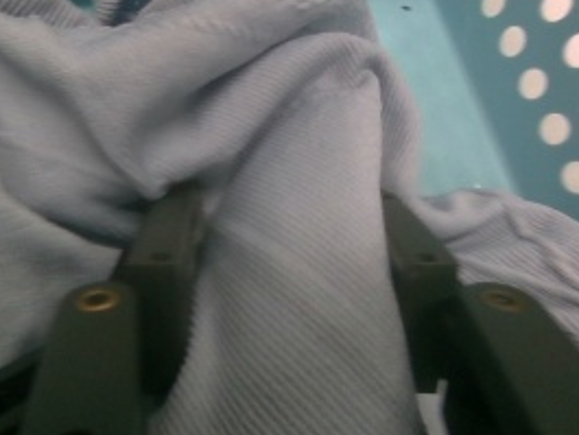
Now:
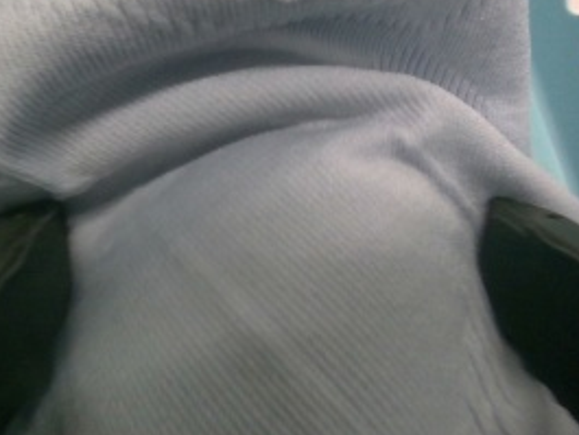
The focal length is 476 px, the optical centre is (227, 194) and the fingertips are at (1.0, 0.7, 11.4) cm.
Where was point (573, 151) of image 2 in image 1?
[494, 124]
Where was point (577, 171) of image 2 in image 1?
[500, 138]
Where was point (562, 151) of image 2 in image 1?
[486, 125]
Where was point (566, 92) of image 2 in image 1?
[486, 77]
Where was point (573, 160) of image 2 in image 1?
[495, 131]
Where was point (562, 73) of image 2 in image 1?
[481, 62]
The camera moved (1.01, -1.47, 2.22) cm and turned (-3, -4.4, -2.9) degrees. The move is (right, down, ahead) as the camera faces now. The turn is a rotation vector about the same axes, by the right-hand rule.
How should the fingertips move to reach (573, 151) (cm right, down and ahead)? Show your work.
Match in image 1: (494, 124)
Lens distortion: small
With the camera's turn undone = (494, 124) rotated by (3, 4.4, 2.9) degrees = (551, 110)
Shift in y = 110 - 151 = -41 px
Pixels from centre = 110 - 194 = -84 px
Depth = (focal length * move down - pixels from centre * move ahead) / shift = (476 * (-1.47) - (-84) * 2.22) / (-41) = (-699.72 - (-186.48)) / (-41) = -513.24 / (-41) = 12.5 cm
Right of the camera = (x - centre x) * depth / focal length = (573 - 227) * 12.5 / 476 = 9.1 cm
Down from the camera = (y - centre y) * depth / focal length = (151 - 194) * 12.5 / 476 = -1.1 cm
Offset = (right, down, depth) - fingertips = (9.1, -1.1, 12.5) - (1.0, 0.7, 11.4) = (8.1, -1.8, 1.1) cm
Would closing now pinch that exact spot? no
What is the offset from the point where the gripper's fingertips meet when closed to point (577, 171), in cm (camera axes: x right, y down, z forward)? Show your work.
Match in image 1: (500, 138)
Lens distortion: small
With the camera's turn undone = (500, 138) rotated by (3, 4.4, 2.9) degrees = (556, 125)
Shift in y = 125 - 171 = -46 px
Pixels from centre = 125 - 194 = -69 px
Depth = (focal length * move down - pixels from centre * move ahead) / shift = (476 * (-1.47) - (-69) * 2.22) / (-46) = (-699.72 - (-153.18)) / (-46) = -546.54 / (-46) = 11.9 cm
Right of the camera: about 8.9 cm
Down from the camera: about -0.6 cm
Offset = (right, down, depth) - fingertips = (8.9, -0.6, 11.9) - (1.0, 0.7, 11.4) = (7.9, -1.3, 0.5) cm
Would closing now pinch that exact spot? no
